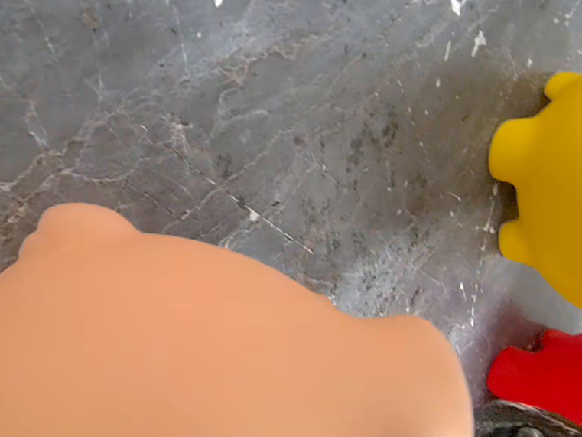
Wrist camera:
i need the depth for the spot at pixel (570,11) ~30.6 centimetres
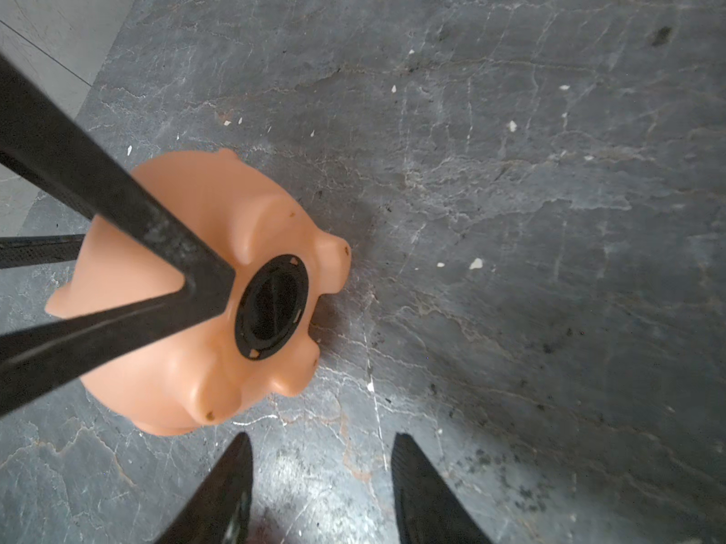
i need the depth for the spot at pixel (304,405) ~16.7 centimetres
